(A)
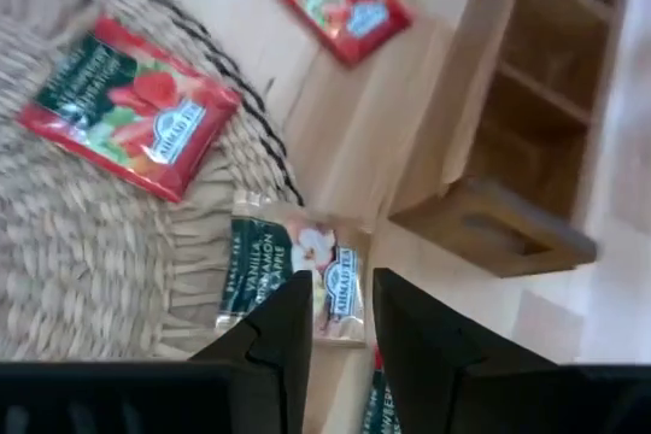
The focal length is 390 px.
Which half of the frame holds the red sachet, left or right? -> left
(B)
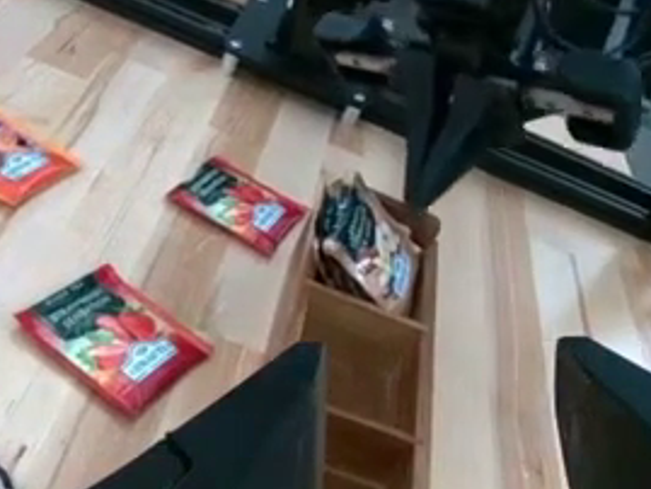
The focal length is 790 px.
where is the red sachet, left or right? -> left
